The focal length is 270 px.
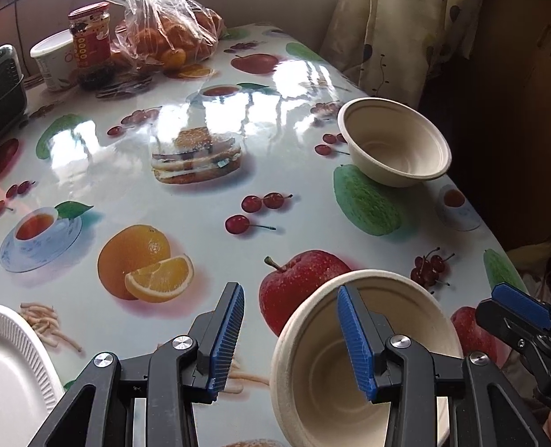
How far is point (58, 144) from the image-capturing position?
0.25 metres

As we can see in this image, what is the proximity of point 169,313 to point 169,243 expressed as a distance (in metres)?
0.06

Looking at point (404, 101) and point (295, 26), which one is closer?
point (404, 101)

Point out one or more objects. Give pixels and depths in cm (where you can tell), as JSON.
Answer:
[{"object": "fruit-print table", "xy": [201, 198], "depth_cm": 23.7}, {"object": "curtain", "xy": [397, 3], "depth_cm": 37.7}, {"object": "white tub", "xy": [48, 61]}, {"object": "beige paper bowl", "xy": [335, 420], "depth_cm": 14.6}, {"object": "red-lidded jar", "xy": [90, 43], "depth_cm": 25.9}]

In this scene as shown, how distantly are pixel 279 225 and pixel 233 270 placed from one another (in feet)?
0.19

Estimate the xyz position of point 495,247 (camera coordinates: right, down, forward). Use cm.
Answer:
(27.0, 3.1, 25.6)

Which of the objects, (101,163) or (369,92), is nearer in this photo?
(101,163)

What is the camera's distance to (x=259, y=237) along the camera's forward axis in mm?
225

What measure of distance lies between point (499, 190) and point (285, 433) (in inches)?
38.77

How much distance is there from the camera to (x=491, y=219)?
746 mm

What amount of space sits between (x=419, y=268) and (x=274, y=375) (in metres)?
0.18

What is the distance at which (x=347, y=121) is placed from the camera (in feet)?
0.89

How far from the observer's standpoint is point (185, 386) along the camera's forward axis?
65mm

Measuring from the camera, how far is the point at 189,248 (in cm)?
20.9

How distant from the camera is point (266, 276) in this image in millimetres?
207

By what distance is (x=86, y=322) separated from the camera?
159 mm

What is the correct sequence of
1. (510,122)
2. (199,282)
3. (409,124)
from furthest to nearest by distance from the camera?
(510,122) > (409,124) > (199,282)

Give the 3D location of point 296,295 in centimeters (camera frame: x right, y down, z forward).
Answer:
(1.5, 5.5, 20.2)
